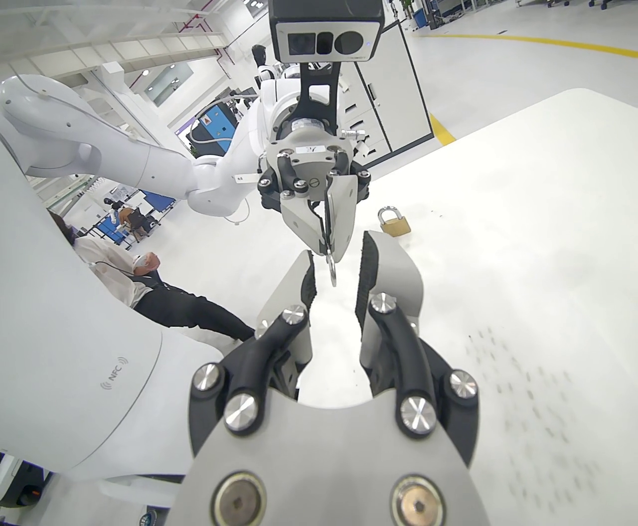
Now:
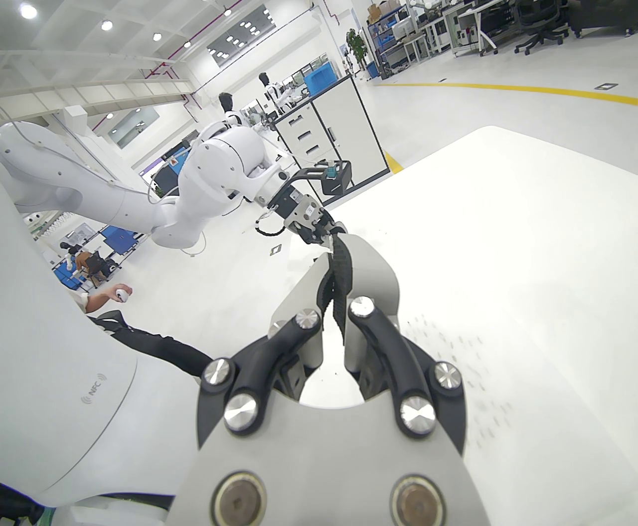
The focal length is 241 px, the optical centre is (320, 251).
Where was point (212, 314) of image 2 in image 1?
[241, 277]
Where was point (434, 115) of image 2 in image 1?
[493, 73]
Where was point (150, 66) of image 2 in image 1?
[183, 19]
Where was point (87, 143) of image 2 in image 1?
[125, 101]
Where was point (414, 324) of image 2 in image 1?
[473, 338]
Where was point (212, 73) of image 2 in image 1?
[245, 24]
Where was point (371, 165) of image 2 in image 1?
[412, 130]
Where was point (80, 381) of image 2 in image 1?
[102, 364]
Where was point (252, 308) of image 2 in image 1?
[279, 275]
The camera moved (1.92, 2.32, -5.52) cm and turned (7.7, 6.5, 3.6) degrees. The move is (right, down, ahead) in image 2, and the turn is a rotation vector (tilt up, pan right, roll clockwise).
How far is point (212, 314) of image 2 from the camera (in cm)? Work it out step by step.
In image 1: (241, 277)
Lens distortion: small
Without the rotation = (241, 277) rotated by (-7.7, -6.5, -3.6) degrees = (210, 319)
Disparity in y = 319 − 314 = 5 px, too small to triangulate
Depth by eye ≈ 216.9 cm
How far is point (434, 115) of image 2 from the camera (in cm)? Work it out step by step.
In image 1: (493, 73)
Lens distortion: too large to triangulate
Depth by eye ≈ 277.7 cm
